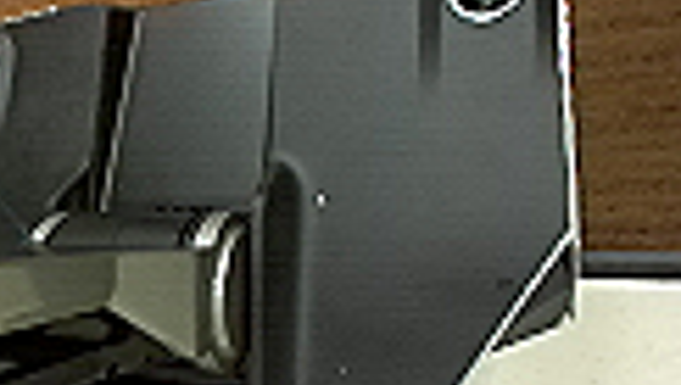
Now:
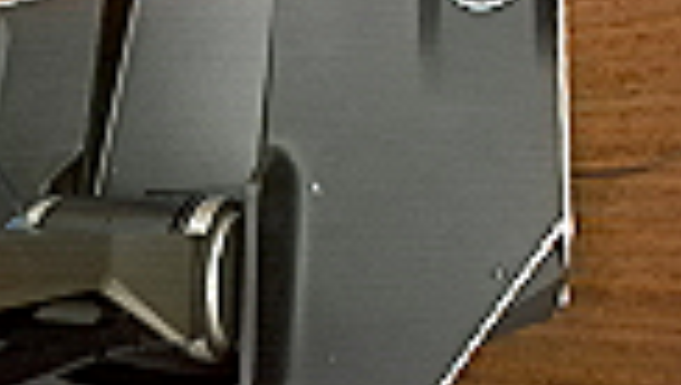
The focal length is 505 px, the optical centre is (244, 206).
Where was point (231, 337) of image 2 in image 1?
[240, 349]
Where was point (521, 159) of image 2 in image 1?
[526, 168]
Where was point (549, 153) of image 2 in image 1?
[553, 162]
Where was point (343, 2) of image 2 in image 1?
[344, 16]
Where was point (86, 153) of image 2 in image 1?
[92, 169]
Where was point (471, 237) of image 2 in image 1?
[477, 247]
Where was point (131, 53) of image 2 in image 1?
[136, 68]
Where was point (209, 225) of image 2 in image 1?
[214, 241]
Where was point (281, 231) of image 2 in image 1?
[288, 245]
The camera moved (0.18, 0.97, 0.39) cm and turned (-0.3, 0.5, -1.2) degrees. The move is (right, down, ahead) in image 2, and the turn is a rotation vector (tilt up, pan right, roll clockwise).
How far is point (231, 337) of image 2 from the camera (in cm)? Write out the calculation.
Match in image 1: (240, 349)
Lens distortion: small
Without the rotation = (240, 349) rotated by (0.3, -0.5, 1.2) degrees = (233, 346)
Parallax in y = 346 - 337 = 9 px, too small to triangulate
Estimated depth ≈ 37.2 cm
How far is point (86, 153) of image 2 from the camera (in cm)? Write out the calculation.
Match in image 1: (92, 169)
Lens distortion: small
Without the rotation = (92, 169) rotated by (0.3, -0.5, 1.2) degrees = (88, 163)
Parallax in y = 163 - 153 = 10 px
Pixels from centre = 163 - 206 = -43 px
Depth = (focal length × move down - pixels from centre × move ahead) / parallax = (505 × 0.97 - (-43) × 0.39) / 10 = (489.85 - (-16.77)) / 10 = 506.62 / 10 = 50.7 cm
